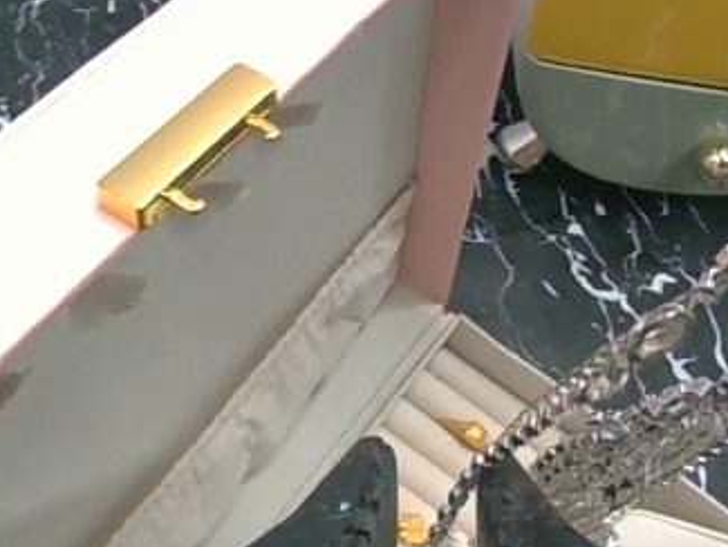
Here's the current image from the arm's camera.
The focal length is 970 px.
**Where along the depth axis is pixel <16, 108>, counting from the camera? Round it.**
44 centimetres

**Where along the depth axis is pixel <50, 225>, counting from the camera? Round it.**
14 centimetres

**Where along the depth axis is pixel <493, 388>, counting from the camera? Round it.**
34 centimetres

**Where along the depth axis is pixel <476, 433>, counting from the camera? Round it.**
33 centimetres

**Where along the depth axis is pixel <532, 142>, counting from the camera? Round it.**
46 centimetres

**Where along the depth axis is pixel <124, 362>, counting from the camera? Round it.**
20 centimetres

